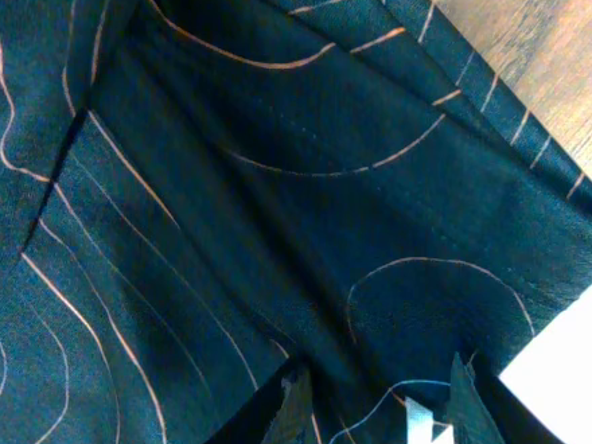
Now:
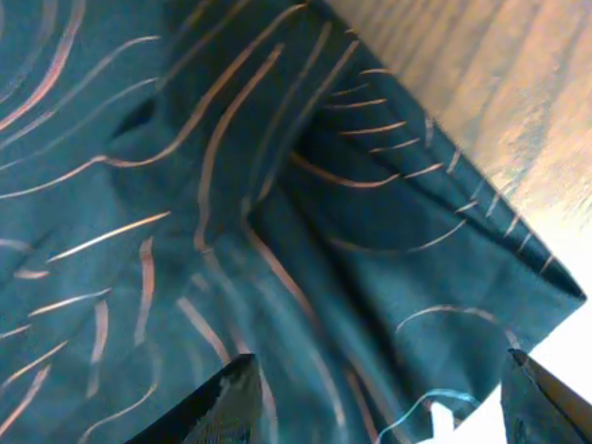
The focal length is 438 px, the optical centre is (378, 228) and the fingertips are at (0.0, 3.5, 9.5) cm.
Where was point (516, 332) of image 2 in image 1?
[529, 293]
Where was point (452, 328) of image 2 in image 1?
[432, 288]
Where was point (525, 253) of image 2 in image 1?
[542, 170]
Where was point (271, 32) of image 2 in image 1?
out of view
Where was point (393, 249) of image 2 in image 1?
[333, 171]
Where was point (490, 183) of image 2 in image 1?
[485, 59]
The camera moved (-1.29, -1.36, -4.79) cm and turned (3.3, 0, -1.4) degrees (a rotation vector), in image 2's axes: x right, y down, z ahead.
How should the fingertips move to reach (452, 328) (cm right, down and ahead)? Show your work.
Same point in image 1: (432, 288)
Lens distortion: small
With the camera's turn undone = (432, 288) rotated by (-3.3, 0, 1.4) degrees = (431, 315)
Shift in x = 431 − 452 = -21 px
Pixels from centre = 431 − 378 = 53 px
Depth = (focal length × move right − pixels from centre × move ahead) / shift = (438 × (-1.29) − 53 × (-4.79)) / (-21) = (-565.02 − (-253.87)) / (-21) = -311.15 / (-21) = 14.8 cm
Right of the camera = (x − centre x) × depth / focal length = (452 − 378) × 14.8 / 438 = 2.5 cm
Down from the camera = (y − centre y) × depth / focal length = (328 − 228) × 14.8 / 438 = 3.4 cm
Offset = (right, down, depth) − fingertips = (2.5, 3.4, 14.8) − (0.0, 3.5, 9.5) = (2.5, -0.1, 5.3) cm
Between the fingers? no
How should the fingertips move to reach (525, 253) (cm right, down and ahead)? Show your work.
Same point in image 1: (542, 170)
Lens distortion: small
With the camera's turn undone = (542, 170) rotated by (-3.3, 0, 1.4) degrees = (542, 199)
Shift in y = 199 − 253 = -54 px
Pixels from centre = 199 − 228 = -29 px
Depth = (focal length × move down − pixels from centre × move ahead) / shift = (438 × (-1.36) − (-29) × (-4.79)) / (-54) = (-595.68 − 138.91) / (-54) = -734.59 / (-54) = 13.6 cm
Right of the camera = (x − centre x) × depth / focal length = (525 − 378) × 13.6 / 438 = 4.6 cm
Down from the camera = (y − centre y) × depth / focal length = (253 − 228) × 13.6 / 438 = 0.8 cm
Offset = (right, down, depth) − fingertips = (4.6, 0.8, 13.6) − (0.0, 3.5, 9.5) = (4.6, -2.7, 4.1) cm
Between the fingers? no
